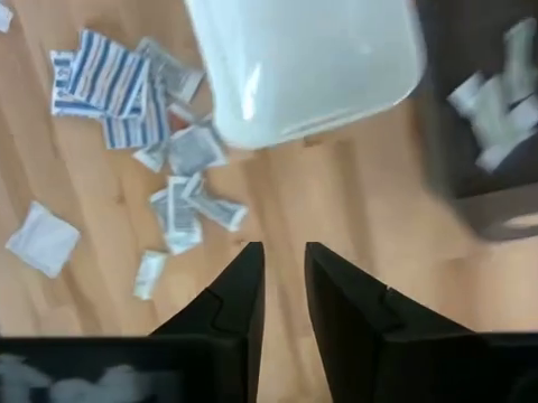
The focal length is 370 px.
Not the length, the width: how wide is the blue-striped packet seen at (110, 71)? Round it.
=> roughly 6 centimetres
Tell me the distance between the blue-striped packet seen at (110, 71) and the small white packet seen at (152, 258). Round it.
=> roughly 17 centimetres
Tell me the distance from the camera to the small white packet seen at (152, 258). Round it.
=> roughly 35 centimetres
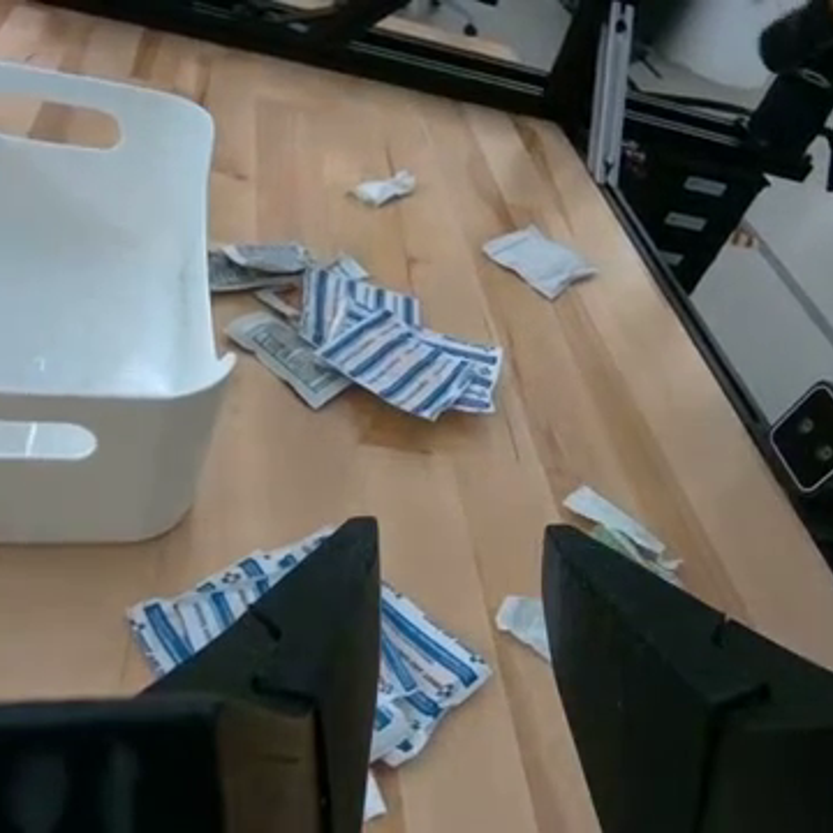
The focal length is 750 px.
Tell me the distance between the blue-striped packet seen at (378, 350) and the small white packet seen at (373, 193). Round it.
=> roughly 17 centimetres
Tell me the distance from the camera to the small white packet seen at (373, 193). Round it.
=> roughly 49 centimetres
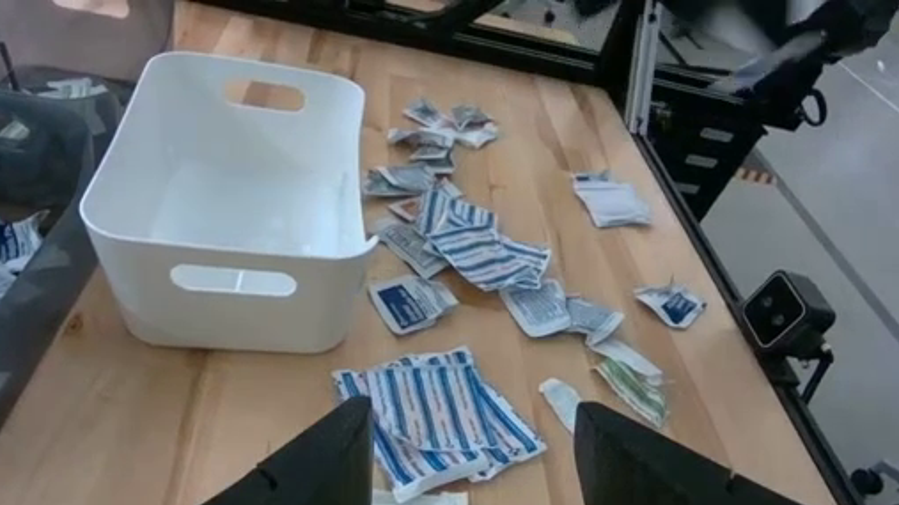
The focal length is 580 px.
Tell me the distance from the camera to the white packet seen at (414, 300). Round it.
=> roughly 38 centimetres
